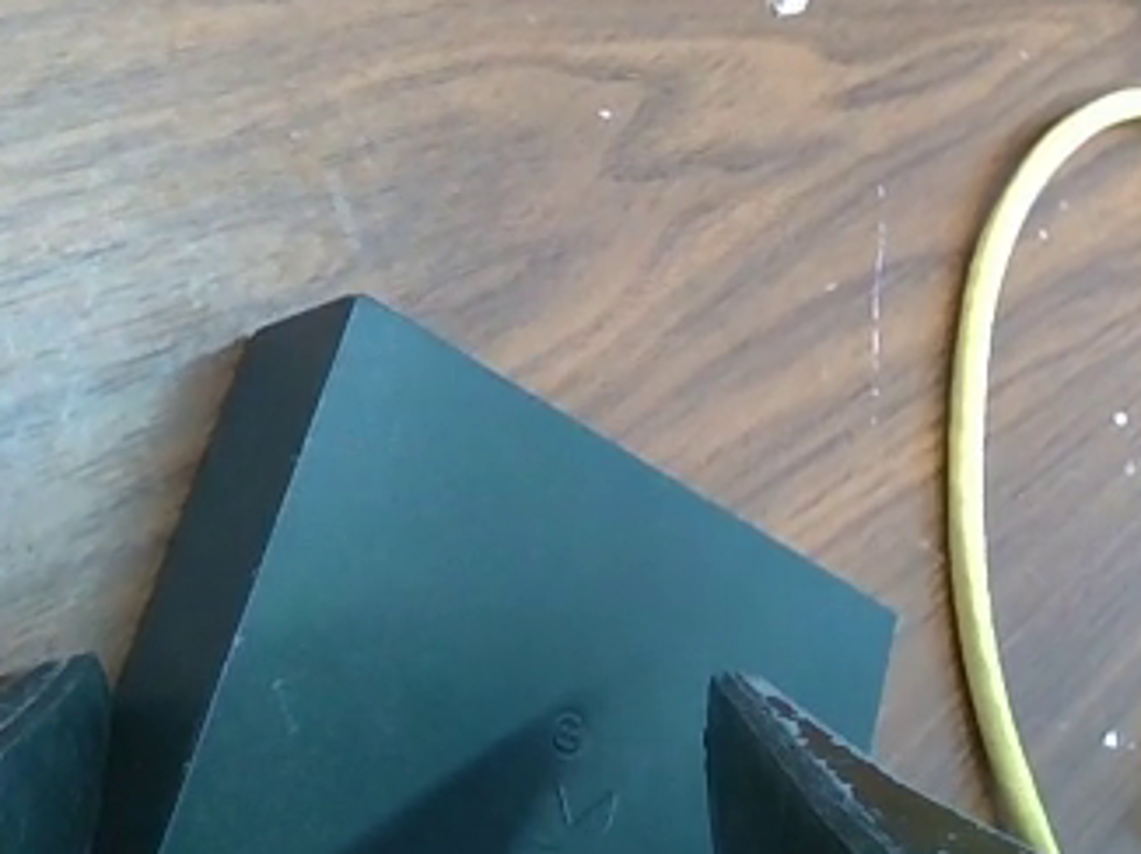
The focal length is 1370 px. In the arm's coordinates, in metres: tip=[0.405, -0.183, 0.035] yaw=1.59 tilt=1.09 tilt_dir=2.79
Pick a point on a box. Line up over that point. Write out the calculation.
Box: pixel (460, 852)
Spot straight below the gripper: (405, 701)
Error right in the image ≈ 0.007 m
Error up in the image ≈ -0.016 m
Image right, in the arm's axes = (cos(yaw), sin(yaw)) = (cos(1.59), sin(1.59)) = (-0.019, 1.000)
Image up, in the arm's axes = (-sin(yaw), cos(yaw)) = (-1.000, -0.019)
Move = error right × image right + error up × image up = 0.007 × (-0.019, 1.000) + (-0.016) × (-1.000, -0.019) = (0.016, 0.007) m
Target = tip + move = (0.405, -0.183) + (0.016, 0.007) = (0.421, -0.176) m
Distance to move = √(0.016² + 0.007²) = 0.017 m
Lined up to begin with (within 0.02 m)? 0.017 < 0.02, so yes
